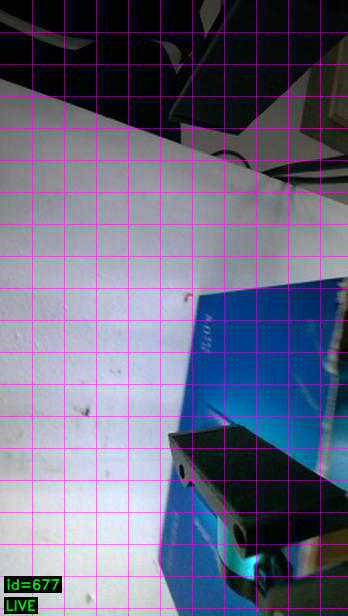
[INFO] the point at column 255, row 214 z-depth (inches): 13.3
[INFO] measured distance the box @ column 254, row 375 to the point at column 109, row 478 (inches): 6.6
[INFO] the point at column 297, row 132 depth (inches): 45.5
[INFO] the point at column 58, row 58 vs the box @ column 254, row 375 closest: box @ column 254, row 375
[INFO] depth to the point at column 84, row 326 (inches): 10.8
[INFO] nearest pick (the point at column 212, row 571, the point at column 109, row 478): point at column 212, row 571
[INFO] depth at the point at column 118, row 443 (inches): 11.1
